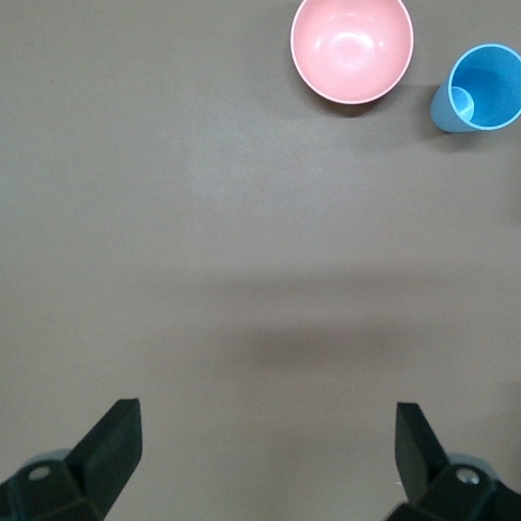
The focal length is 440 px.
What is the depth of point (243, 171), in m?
0.543
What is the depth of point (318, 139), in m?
0.540
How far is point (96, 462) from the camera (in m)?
0.117
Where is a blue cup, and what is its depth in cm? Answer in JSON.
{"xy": [483, 95], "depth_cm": 50.9}
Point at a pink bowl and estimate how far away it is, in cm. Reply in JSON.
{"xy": [351, 33], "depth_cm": 51.1}
